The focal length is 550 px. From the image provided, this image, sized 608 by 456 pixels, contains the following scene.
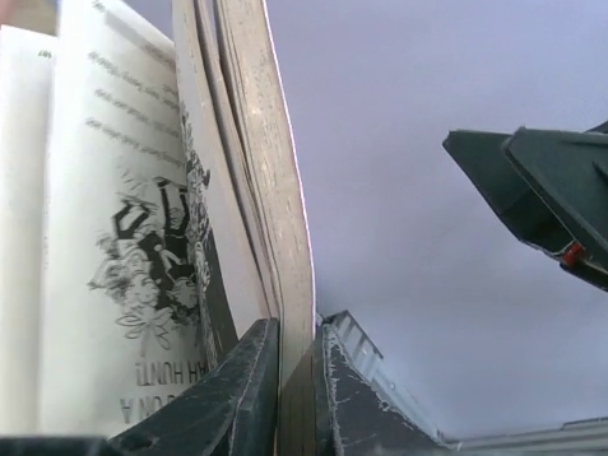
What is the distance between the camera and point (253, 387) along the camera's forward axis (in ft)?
0.310

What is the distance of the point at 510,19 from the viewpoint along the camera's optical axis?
0.499m

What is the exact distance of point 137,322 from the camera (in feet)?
0.621

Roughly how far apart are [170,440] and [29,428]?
0.117m

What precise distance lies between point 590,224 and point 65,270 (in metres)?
0.199

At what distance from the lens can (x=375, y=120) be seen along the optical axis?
0.613 metres

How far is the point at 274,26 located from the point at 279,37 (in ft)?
0.043

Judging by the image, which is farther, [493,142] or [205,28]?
[493,142]

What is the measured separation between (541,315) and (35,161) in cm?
63.5

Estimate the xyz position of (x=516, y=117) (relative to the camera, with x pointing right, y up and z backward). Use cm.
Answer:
(21.4, 11.1, -54.6)

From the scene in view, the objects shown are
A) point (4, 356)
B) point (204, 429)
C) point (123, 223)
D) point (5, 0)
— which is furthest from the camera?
point (5, 0)

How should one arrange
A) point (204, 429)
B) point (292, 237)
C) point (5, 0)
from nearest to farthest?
point (204, 429), point (292, 237), point (5, 0)

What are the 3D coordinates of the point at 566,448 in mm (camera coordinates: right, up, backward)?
(363, -306, -735)

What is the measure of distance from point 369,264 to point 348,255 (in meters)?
0.030

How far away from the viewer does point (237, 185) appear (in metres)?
0.155

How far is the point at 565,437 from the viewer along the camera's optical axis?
29.38 inches

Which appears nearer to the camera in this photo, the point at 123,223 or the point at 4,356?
the point at 4,356

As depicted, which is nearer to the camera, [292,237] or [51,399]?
[292,237]

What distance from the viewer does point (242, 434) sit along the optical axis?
0.243ft

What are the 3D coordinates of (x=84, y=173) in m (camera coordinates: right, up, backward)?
(-0.069, 0.017, -0.177)

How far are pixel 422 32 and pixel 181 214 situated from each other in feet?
1.357

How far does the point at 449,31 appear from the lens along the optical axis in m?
0.528

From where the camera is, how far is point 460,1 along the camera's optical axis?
20.05 inches
